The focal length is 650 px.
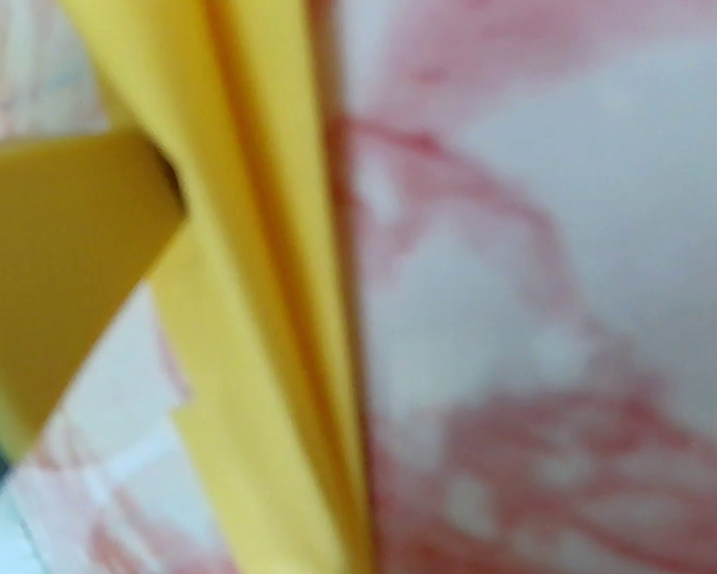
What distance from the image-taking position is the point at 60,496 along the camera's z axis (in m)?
0.27

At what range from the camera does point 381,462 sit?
7.5 centimetres

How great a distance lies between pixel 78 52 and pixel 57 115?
2.1cm

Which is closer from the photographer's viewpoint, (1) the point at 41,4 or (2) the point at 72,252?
(2) the point at 72,252

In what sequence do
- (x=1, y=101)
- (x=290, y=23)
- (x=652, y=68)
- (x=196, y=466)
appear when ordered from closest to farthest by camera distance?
(x=652, y=68), (x=290, y=23), (x=196, y=466), (x=1, y=101)

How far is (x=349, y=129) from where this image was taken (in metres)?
0.06

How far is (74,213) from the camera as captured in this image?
6.7 centimetres

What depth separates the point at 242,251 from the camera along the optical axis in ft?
0.23

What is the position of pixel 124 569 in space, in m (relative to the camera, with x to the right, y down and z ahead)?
(-0.089, 0.106, 0.214)

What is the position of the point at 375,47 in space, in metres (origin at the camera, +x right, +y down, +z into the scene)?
(0.002, -0.022, 0.057)

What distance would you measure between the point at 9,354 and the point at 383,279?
0.04m

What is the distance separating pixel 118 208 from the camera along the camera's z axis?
0.236 ft

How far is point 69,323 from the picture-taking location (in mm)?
66

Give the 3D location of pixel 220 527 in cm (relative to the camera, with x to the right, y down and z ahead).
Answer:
(-2.7, 4.7, 11.8)

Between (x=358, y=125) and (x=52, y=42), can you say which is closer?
(x=358, y=125)

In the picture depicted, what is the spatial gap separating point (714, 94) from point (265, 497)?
7.9 centimetres

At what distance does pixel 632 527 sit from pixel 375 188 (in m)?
0.04

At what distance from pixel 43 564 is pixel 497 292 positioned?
2.149ft

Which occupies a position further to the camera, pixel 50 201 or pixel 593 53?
pixel 50 201

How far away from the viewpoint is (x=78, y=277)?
6.7 centimetres

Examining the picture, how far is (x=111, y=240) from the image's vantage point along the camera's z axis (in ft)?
0.23

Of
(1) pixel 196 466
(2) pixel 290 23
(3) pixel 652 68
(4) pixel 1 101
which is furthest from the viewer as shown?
(4) pixel 1 101
